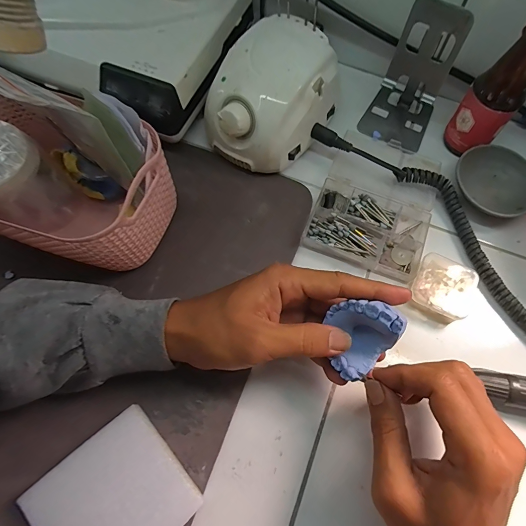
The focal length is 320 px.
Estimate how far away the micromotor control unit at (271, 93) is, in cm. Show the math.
Edge pixels: (319, 28), (222, 155)
Physical size ≈ 16.7 cm
Apparent size = √((319 − 222)² + (155 − 28)²) = 160 px
Depth = focal length × physical size ÷ apparent size = 320 × 16.7 ÷ 160 = 33.4 cm
